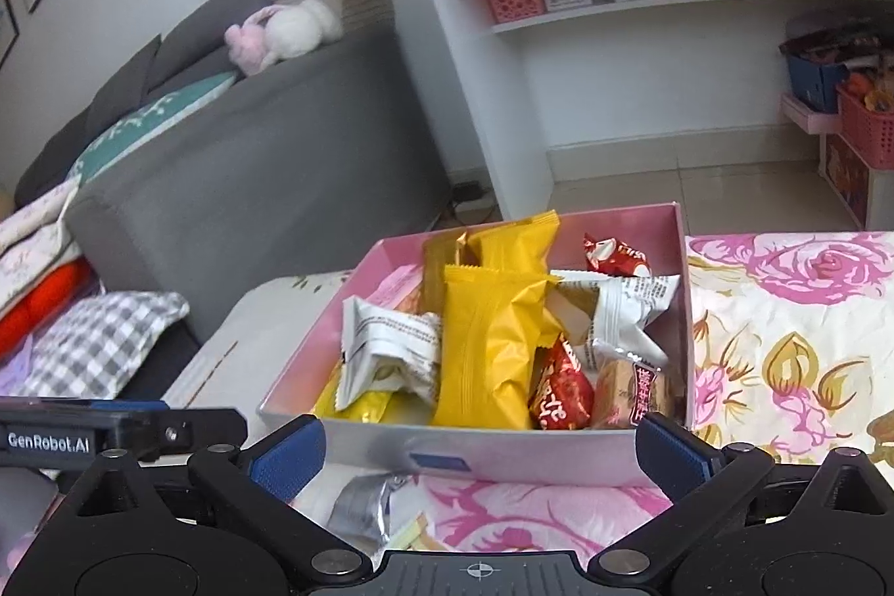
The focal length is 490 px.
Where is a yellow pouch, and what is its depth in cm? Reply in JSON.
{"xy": [493, 310], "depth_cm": 26.6}
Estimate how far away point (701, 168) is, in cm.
111.7
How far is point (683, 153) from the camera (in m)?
1.121
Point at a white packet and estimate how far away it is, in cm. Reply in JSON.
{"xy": [390, 349], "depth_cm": 27.7}
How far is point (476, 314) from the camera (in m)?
0.270
